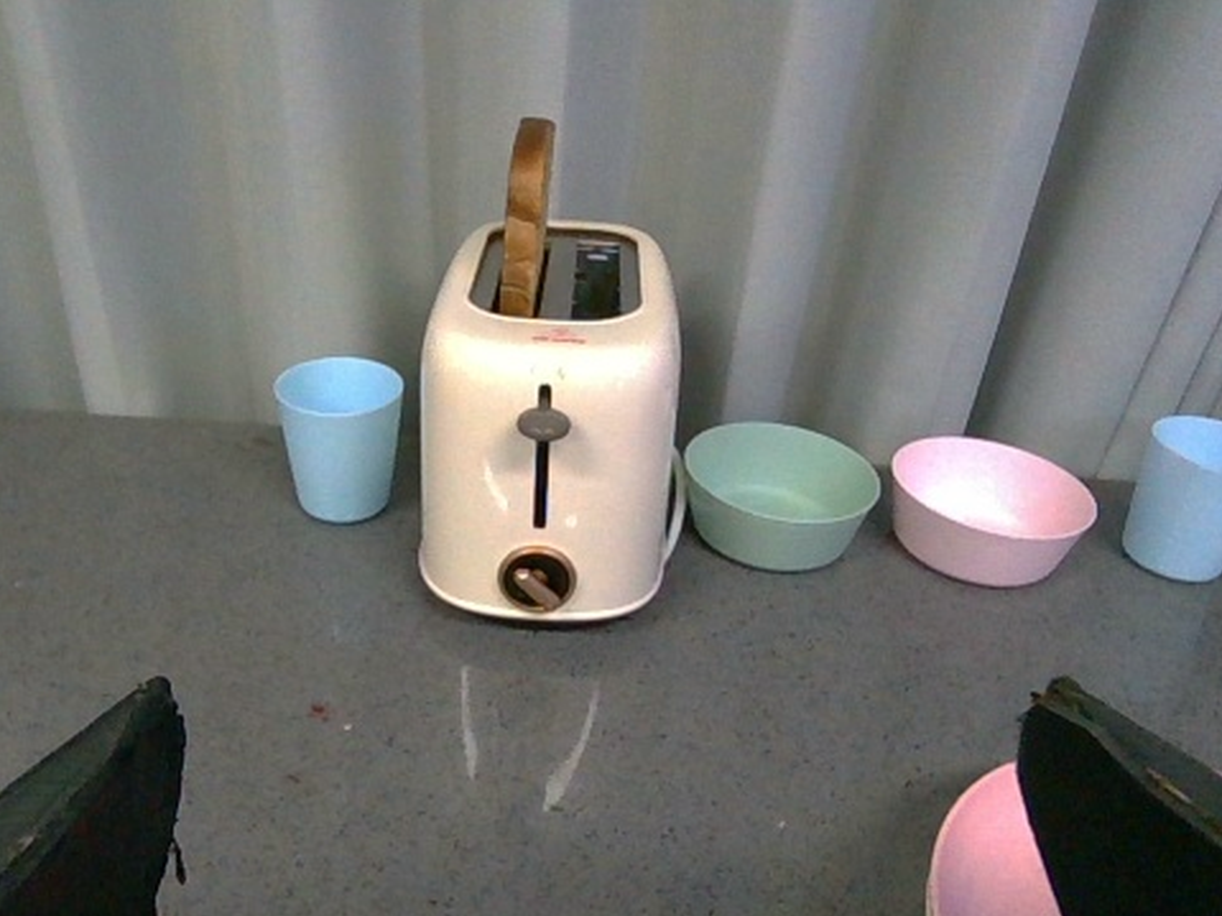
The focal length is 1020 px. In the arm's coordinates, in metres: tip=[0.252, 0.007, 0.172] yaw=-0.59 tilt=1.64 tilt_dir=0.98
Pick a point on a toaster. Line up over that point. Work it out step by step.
Toaster: at (549, 452)
Spot straight below the gripper: below the picture
Offset right in the picture ~ 0.018 m
Offset up in the picture ~ 0.366 m
Picture right, in the arm's axes = (cos(yaw), sin(yaw)) = (cos(-0.59), sin(-0.59)) = (0.831, -0.556)
Picture up, in the arm's axes = (-sin(yaw), cos(yaw)) = (0.556, 0.831)
Move = offset right * picture right + offset up * picture up = 0.018 * (0.831, -0.556) + 0.366 * (0.556, 0.831) = (0.218, 0.294) m
Target = tip + move = (0.252, 0.007) + (0.218, 0.294) = (0.470, 0.301) m
Length of the move = sqrt(0.218**2 + 0.294**2) = 0.366 m
Lined up already (within 0.02 m)? 0.366 >= 0.02, so no
